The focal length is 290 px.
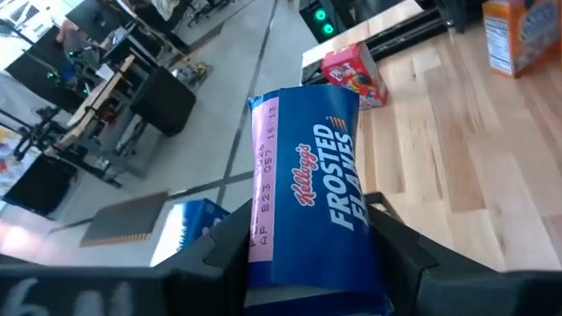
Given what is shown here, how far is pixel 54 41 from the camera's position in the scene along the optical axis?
378.4 centimetres

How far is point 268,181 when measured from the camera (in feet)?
0.269

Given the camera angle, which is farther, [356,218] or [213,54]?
[213,54]

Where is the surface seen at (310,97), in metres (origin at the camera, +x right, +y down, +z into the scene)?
(0.010, -0.020, 0.096)

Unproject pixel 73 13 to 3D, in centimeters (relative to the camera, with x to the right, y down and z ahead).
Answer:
(-256.4, -178.0, 353.6)

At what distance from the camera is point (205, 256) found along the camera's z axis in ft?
0.204

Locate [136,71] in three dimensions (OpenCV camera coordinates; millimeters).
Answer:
(-1741, -1041, 3453)

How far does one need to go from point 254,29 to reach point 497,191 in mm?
4209

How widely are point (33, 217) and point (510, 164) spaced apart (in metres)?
6.645

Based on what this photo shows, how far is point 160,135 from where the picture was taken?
3.904 m

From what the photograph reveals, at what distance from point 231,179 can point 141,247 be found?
1065 mm

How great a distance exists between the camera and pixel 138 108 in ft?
10.749

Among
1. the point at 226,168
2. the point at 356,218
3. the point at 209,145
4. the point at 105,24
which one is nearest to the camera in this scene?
the point at 356,218

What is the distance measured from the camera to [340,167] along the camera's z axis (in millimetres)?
83

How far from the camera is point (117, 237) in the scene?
9.526 ft

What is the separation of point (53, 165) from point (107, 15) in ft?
8.324

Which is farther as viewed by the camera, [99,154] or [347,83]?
[99,154]

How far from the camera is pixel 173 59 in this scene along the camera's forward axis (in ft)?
15.675

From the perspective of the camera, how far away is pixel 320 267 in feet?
0.223

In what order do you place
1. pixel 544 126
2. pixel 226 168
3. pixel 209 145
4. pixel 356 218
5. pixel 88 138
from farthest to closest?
pixel 88 138 > pixel 209 145 > pixel 226 168 > pixel 544 126 > pixel 356 218

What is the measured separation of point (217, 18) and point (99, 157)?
3.609 meters

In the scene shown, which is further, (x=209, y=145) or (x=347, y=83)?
(x=209, y=145)

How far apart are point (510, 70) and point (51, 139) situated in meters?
3.891
